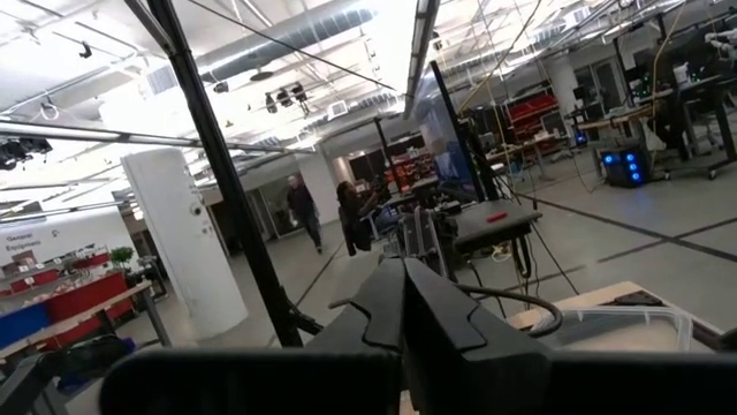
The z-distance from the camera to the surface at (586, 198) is 16 ft.
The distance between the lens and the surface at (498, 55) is 17 ft.
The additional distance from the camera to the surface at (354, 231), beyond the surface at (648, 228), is 5 ft.
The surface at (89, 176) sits 16 ft from the camera.
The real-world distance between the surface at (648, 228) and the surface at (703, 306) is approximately 5 ft.
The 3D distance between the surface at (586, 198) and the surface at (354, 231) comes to 10 ft.
